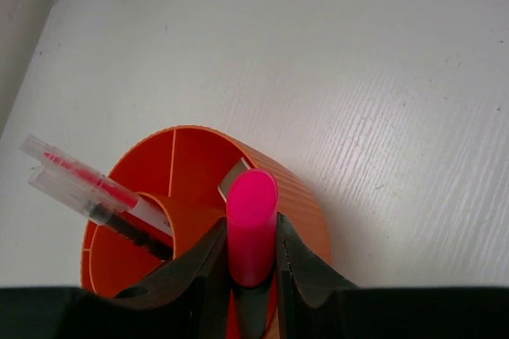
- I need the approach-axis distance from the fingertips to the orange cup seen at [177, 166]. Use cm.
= 6.2
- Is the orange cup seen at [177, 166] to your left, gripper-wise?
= yes
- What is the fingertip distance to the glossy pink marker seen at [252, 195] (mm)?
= 29
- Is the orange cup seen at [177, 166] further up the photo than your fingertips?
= yes
